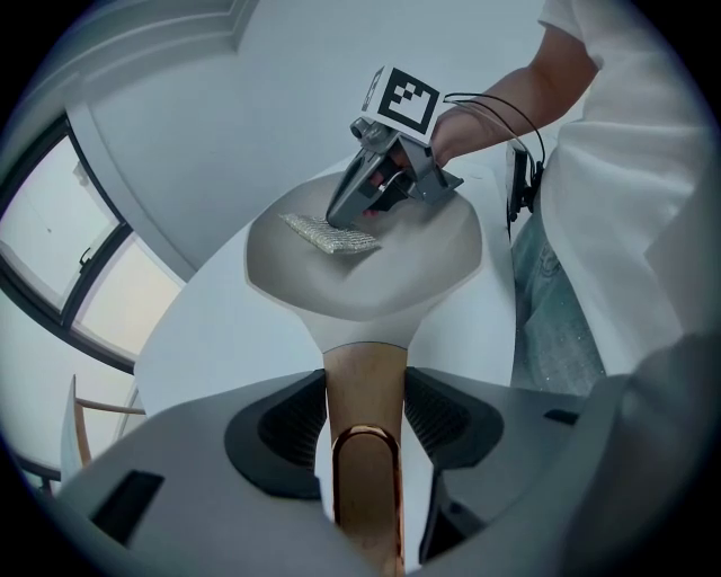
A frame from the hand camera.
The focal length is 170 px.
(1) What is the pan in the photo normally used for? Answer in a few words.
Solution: Cooking food
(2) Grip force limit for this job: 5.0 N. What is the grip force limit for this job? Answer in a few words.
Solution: 5.0 N
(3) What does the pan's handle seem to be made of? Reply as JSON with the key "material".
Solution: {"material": "wood"}
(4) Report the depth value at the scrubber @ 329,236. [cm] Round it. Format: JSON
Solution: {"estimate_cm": 18}
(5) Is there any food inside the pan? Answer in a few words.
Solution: No, there isn't.
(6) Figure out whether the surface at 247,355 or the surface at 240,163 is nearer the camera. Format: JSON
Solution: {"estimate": "surface at 247,355"}
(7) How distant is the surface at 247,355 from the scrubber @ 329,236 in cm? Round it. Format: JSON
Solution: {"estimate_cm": 20}
